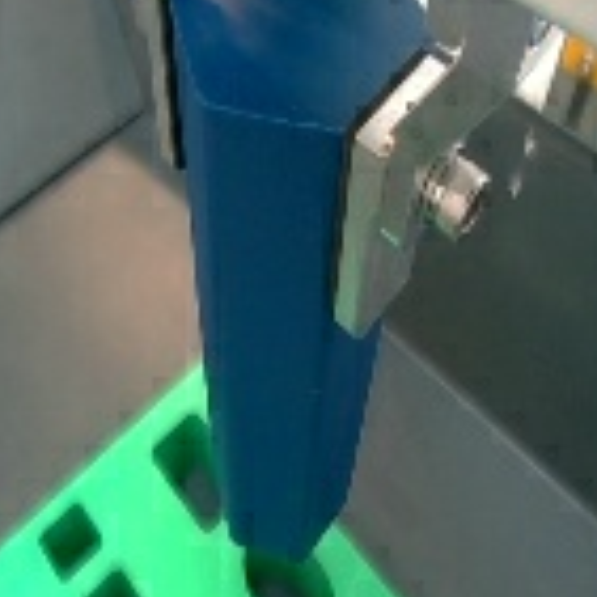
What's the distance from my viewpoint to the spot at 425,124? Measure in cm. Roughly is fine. Roughly 11 cm.
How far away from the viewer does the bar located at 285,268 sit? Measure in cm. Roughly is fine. Roughly 14 cm.
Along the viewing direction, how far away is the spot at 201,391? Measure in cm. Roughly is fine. Roughly 40 cm.
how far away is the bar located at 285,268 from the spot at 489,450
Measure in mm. Roughly 354 mm.
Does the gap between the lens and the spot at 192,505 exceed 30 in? No.
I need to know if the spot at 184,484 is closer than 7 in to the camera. No.
